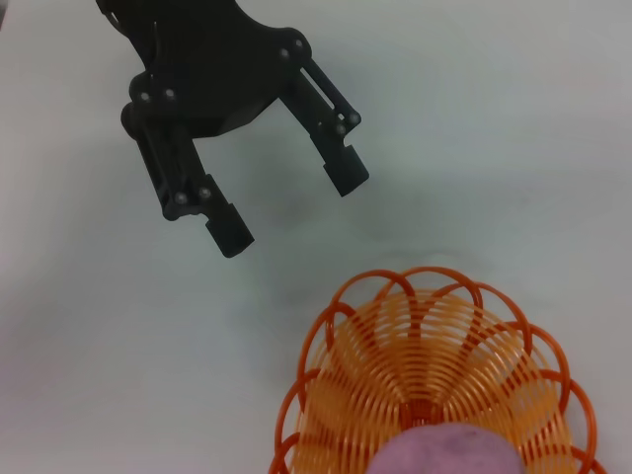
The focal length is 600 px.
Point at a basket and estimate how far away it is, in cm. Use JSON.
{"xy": [418, 357], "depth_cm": 27.7}
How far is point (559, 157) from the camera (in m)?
0.363
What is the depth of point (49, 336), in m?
0.299
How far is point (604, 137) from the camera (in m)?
0.372
